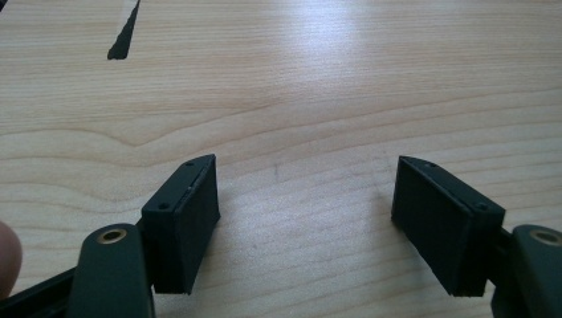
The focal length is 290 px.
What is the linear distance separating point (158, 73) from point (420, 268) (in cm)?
14.2

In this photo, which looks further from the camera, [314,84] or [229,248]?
[314,84]

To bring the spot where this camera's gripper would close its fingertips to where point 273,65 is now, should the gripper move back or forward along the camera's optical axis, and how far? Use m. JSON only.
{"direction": "forward", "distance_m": 0.033}

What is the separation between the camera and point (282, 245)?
101 mm

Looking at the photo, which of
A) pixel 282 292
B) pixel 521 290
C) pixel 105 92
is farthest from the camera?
pixel 105 92

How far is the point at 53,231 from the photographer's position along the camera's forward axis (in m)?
0.10

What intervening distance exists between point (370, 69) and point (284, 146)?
0.06m

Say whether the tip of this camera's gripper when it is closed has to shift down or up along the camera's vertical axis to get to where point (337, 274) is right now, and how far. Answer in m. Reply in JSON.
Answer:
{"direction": "down", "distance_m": 0.033}

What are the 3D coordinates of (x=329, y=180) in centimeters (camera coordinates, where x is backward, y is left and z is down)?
(-11.4, -2.0, 0.9)

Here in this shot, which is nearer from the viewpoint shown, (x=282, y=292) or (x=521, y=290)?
(x=521, y=290)

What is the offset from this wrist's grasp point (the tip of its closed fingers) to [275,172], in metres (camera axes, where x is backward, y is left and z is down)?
(-0.003, 0.013, -0.001)

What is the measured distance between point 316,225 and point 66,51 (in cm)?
15.7

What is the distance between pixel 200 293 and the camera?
0.09 m

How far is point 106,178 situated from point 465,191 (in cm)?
12.3

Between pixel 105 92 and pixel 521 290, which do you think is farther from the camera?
pixel 105 92

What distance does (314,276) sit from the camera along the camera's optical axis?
0.10 metres

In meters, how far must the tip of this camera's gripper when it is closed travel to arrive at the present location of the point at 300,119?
0.03

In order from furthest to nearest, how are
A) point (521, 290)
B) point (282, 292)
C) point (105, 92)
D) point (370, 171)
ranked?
point (105, 92), point (370, 171), point (282, 292), point (521, 290)

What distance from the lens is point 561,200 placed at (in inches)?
4.33

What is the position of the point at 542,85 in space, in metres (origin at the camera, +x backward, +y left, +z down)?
(-0.139, -0.129, -0.036)

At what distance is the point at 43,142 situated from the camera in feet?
0.40

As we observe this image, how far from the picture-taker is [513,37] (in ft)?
0.51

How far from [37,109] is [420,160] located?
0.16 meters

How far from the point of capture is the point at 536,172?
0.381ft

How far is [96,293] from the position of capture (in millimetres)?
49

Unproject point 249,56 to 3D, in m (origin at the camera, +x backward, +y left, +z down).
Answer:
(-0.149, 0.015, -0.053)

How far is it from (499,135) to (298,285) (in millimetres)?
108
